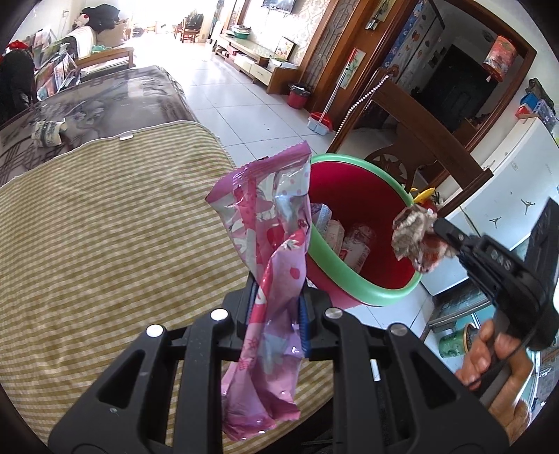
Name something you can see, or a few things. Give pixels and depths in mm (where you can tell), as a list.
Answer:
- yellow striped cloth [105,227]: 193 mm
- pink printed wrapper [269,251]: 103 mm
- white fridge [514,196]

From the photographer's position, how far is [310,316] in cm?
7.7

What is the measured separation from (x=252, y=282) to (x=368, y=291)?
0.509 feet

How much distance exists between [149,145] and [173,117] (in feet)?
0.32

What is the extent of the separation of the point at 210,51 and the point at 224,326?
14.103ft

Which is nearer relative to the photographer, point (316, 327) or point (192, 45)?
point (316, 327)

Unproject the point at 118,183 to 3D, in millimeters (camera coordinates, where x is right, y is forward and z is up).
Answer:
(-213, 228, 48)

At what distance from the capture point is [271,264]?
0.09 m

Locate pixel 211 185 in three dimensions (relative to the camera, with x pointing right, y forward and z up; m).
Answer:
(-0.088, 0.275, 0.045)

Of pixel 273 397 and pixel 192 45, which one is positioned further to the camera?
pixel 192 45

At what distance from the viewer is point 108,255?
179mm

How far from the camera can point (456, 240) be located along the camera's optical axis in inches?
5.95

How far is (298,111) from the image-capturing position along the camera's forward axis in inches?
85.49

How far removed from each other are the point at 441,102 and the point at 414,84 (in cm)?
66.7

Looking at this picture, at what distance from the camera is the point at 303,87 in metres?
2.13

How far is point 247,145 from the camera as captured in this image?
1553 millimetres

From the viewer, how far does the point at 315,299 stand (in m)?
0.09
